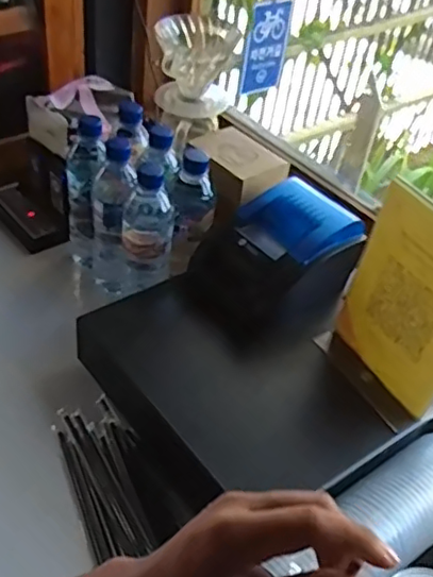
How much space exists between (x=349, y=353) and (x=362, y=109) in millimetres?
2130

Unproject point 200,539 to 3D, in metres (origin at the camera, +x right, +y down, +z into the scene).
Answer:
(-0.009, 0.129, 0.305)

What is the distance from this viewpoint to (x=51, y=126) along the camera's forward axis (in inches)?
36.25

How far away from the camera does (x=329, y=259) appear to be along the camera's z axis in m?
0.740

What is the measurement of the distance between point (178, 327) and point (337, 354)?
196 mm

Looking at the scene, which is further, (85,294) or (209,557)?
(85,294)

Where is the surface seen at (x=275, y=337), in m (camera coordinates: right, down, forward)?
(0.069, 0.064, 0.768)

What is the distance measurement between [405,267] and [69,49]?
0.670 m

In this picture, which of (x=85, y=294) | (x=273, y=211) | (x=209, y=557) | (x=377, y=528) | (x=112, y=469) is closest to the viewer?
(x=209, y=557)

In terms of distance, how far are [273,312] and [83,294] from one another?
1.025ft

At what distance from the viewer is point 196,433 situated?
30.00 inches

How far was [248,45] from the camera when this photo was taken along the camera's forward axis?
2.001 m

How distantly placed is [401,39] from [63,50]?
1.978 metres

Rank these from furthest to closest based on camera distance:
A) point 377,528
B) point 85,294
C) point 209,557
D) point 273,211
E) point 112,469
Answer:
point 85,294
point 273,211
point 112,469
point 377,528
point 209,557

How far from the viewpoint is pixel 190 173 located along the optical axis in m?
0.769

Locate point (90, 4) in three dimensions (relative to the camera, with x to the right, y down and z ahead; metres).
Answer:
(-0.212, -0.464, 1.056)

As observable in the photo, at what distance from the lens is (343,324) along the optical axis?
73.7cm

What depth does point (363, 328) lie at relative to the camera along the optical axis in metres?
0.709

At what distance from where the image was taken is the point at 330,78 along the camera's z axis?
2.518m

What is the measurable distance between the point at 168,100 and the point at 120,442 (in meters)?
0.486

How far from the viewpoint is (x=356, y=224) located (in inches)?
29.42

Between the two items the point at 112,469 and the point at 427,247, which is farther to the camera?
the point at 112,469
